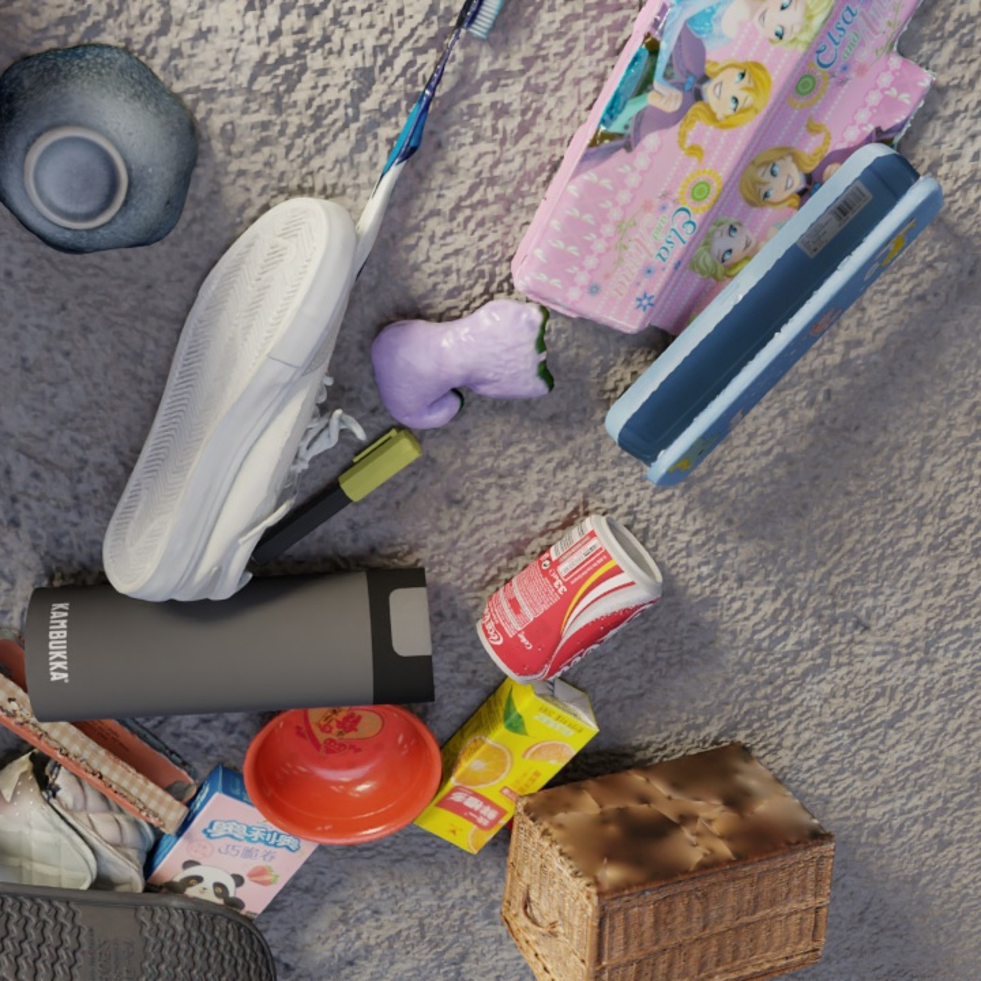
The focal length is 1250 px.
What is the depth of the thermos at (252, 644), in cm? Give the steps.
Edges: (25, 657), (431, 634)
Real size parallel to the image plane ≈ 24.8 cm
Size in pixels = √((431 − 25)² + (657 − 634)²) = 407 px
Distance = focal length × real size / size in pixels = 1250 × 24.8 / 407 = 76.2 cm
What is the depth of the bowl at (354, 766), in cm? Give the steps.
Edges: (242, 774), (441, 774)
Real size parallel to the image plane ≈ 13.3 cm
Size in pixels = 441 − 242 = 199 px
Distance = focal length × real size / size in pixels = 1250 × 13.3 / 199 = 83.5 cm
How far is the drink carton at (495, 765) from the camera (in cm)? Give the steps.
Edges: (425, 830), (570, 686)
Real size parallel to the image plane ≈ 13.9 cm
Size in pixels = √((570 − 425)² + (830 − 686)²) = 204 px
Distance = focal length × real size / size in pixels = 1250 × 13.9 / 204 = 85.2 cm
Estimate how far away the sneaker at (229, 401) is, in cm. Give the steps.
Edges: (318, 198), (165, 600)
Real size parallel to the image plane ≈ 23.6 cm
Size in pixels = √((318 − 165)² + (600 − 198)²) = 430 px
Distance = focal length × real size / size in pixels = 1250 × 23.6 / 430 = 68.6 cm
